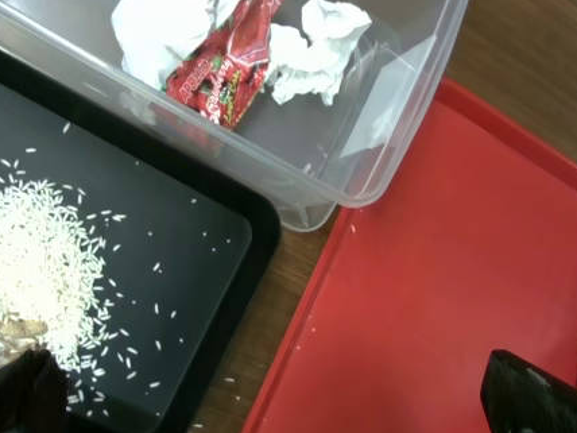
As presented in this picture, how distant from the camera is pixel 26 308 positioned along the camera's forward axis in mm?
266

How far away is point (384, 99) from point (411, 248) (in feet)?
0.406

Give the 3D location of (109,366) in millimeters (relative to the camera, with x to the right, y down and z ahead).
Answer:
(-116, 97, 279)

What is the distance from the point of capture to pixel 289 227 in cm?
32.5

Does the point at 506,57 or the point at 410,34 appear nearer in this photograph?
the point at 410,34

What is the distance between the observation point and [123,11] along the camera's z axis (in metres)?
0.286

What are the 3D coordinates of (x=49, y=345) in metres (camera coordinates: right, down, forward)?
(-0.151, 0.081, 0.269)

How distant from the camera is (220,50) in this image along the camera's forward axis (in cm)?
29.9

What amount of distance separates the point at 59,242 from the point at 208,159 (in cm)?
11.1

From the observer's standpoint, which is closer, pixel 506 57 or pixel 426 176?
pixel 426 176

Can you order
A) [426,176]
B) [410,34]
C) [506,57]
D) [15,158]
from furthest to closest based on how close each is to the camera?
[506,57] → [426,176] → [410,34] → [15,158]

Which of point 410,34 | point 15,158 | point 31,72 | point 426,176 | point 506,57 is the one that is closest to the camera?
point 31,72

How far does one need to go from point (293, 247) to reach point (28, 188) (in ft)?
0.601

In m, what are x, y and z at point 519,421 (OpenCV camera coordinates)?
(0.043, 0.038, 0.083)

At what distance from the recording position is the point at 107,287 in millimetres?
284

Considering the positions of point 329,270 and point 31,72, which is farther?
point 329,270

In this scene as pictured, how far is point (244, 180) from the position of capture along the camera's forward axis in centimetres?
27.8

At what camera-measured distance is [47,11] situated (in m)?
0.290

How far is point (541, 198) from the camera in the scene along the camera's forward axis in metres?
0.400

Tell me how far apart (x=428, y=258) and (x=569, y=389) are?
0.292 meters

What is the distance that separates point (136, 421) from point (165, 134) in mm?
187

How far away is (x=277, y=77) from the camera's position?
32.1 cm

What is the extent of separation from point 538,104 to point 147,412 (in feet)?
1.388
